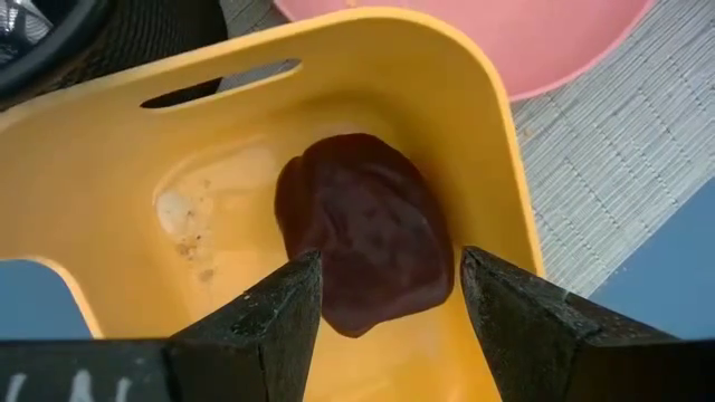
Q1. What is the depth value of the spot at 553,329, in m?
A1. 0.06 m

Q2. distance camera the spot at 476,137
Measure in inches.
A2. 5 in

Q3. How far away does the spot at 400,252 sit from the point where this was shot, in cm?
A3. 12 cm

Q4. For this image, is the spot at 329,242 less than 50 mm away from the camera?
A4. no

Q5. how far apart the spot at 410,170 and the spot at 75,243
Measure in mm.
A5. 112 mm

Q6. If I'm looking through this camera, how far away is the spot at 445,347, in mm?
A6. 189 mm

